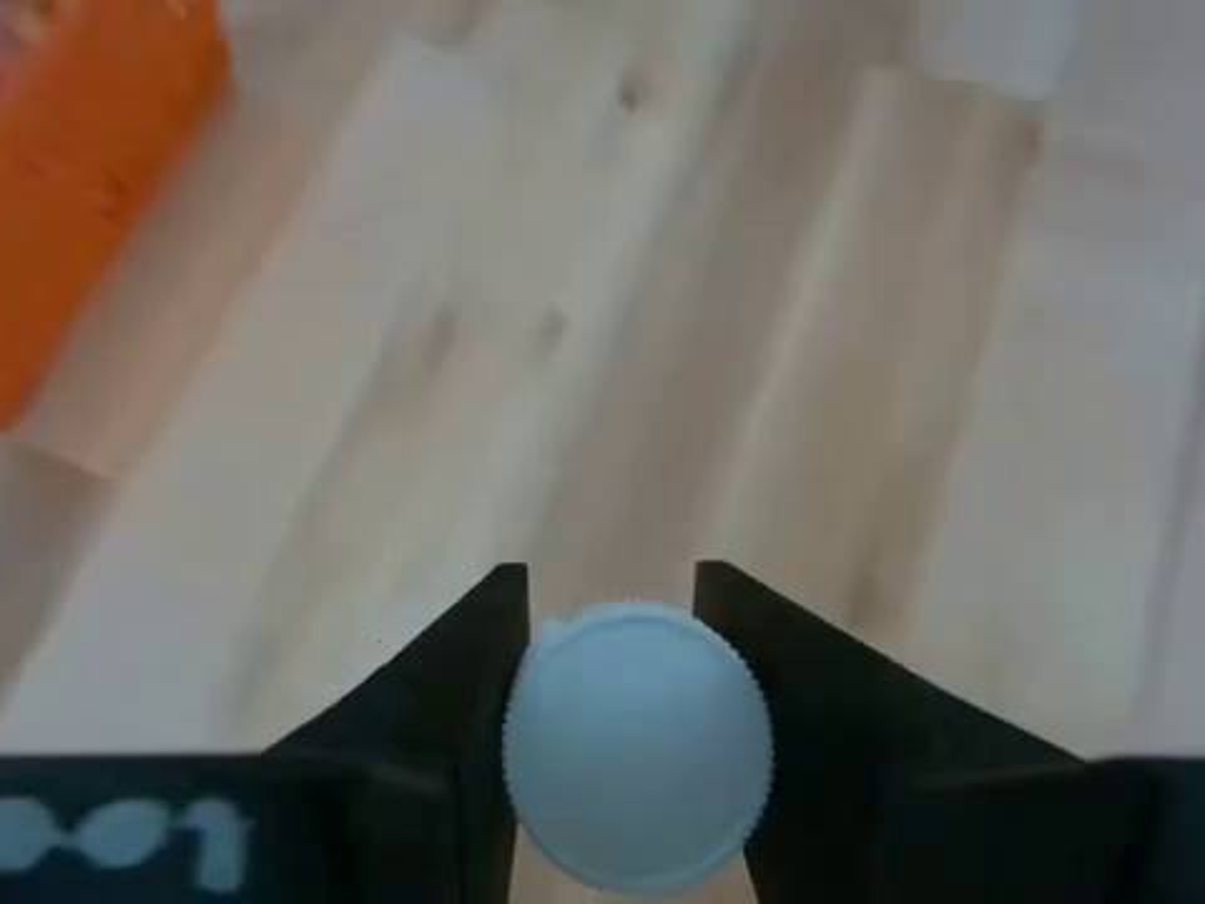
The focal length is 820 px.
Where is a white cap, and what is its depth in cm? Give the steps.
Pixel: (638, 719)
Edges: (505, 748), (771, 748)
Size in the image = 771 - 505 = 266 px
Actual size: about 2.4 cm
Distance = focal length * actual size / size in the image = 820 * 2.4 / 266 = 7.4 cm
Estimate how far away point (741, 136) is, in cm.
21.1
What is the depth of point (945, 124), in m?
0.207
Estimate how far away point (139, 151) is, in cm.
21.1
